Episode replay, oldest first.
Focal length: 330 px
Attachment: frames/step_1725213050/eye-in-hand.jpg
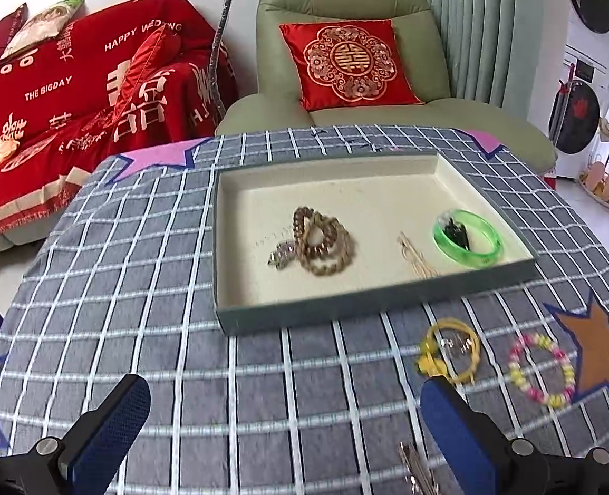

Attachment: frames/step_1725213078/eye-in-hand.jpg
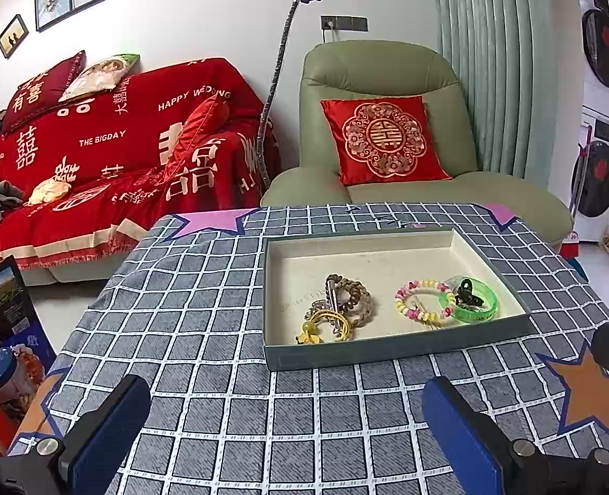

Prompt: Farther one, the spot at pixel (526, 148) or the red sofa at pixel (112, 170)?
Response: the red sofa at pixel (112, 170)

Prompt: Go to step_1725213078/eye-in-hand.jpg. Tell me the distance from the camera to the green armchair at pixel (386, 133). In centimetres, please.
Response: 111.2 centimetres

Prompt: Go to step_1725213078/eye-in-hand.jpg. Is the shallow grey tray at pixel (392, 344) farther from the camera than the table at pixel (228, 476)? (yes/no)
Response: yes

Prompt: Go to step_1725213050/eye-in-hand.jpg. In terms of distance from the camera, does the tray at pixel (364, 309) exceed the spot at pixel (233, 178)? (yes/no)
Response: no

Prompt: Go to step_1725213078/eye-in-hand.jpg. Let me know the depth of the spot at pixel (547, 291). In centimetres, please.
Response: 37.4 centimetres

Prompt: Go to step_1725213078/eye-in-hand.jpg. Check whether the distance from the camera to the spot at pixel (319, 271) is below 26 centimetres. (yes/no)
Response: no

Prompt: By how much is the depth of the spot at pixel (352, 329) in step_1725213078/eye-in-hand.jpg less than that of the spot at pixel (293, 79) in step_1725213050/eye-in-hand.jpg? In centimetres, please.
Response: 70.9 centimetres

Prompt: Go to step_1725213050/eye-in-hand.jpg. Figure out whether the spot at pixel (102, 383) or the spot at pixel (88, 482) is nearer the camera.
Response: the spot at pixel (88, 482)

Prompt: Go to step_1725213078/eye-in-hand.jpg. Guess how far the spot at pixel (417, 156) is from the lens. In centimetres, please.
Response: 110.2 centimetres

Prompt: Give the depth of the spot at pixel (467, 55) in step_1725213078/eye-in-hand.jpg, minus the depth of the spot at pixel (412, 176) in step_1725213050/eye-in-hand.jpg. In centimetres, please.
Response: 83.4 centimetres

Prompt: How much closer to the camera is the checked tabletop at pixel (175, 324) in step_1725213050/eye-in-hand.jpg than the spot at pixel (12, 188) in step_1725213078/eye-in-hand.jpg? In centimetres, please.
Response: 102.8 centimetres

